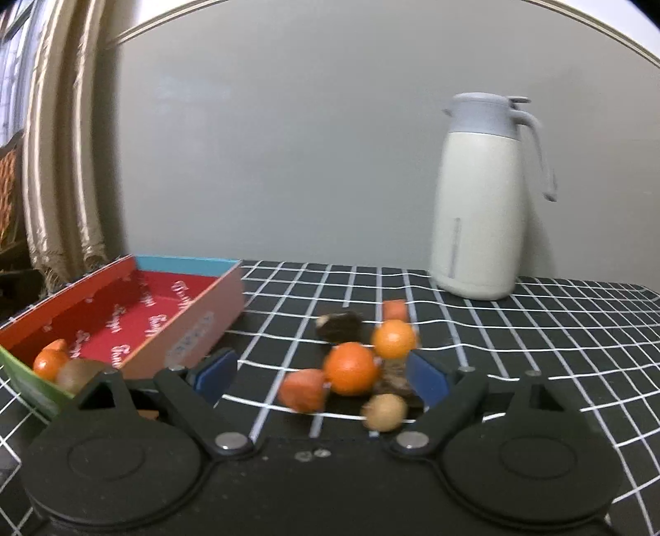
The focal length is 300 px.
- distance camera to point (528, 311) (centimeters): 32.2
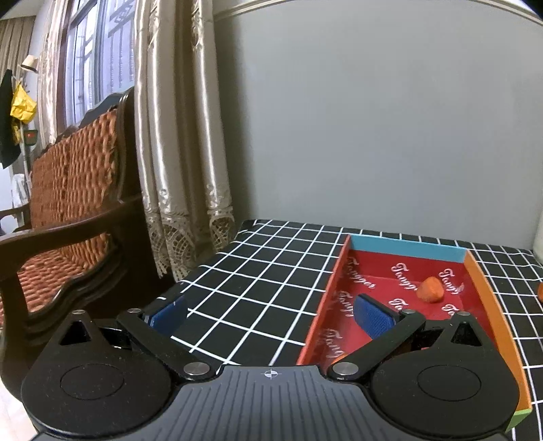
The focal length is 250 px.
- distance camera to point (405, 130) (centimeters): 40.4
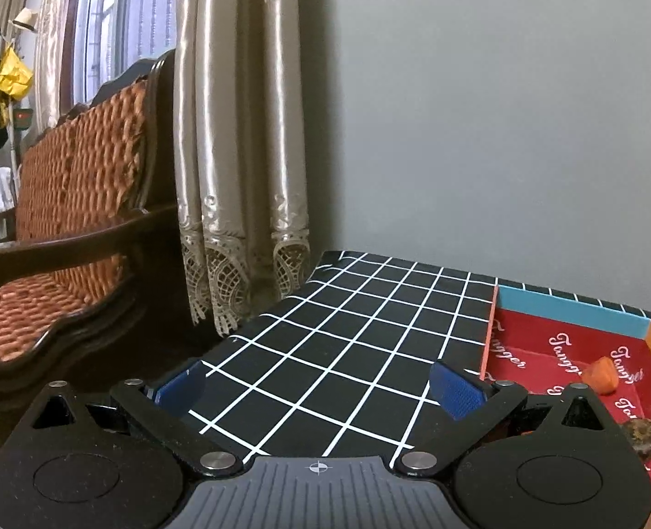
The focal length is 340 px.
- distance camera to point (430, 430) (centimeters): 19.5
